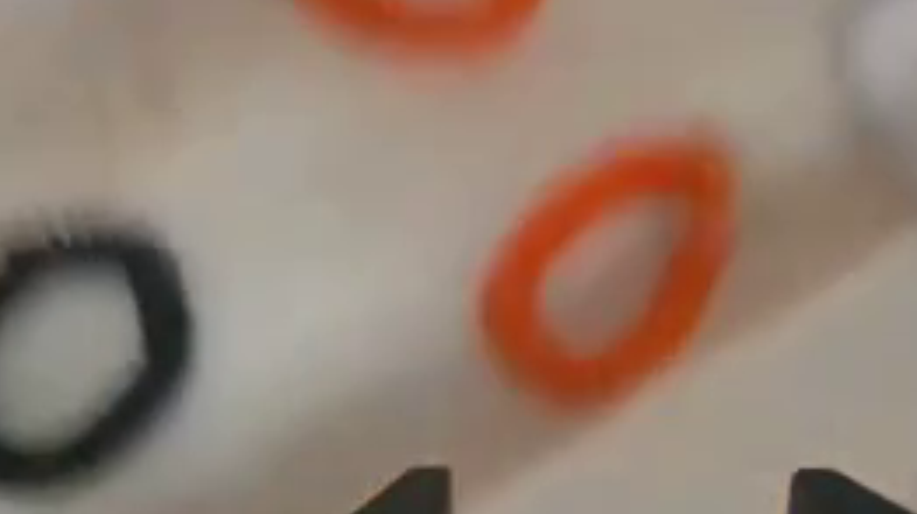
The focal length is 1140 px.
- Could you tell me how long the orange-red spring keychain near (663, 166) is in the real world, in centimetres? No need to be exact.
- 6 cm
- Quick check: the orange-red spring keychain near (663, 166) wider than 2 cm?
- Yes
- Estimate the camera's range to the black keychain near (85, 250). Give it in centimetres. No need to be exact.
- 21 cm
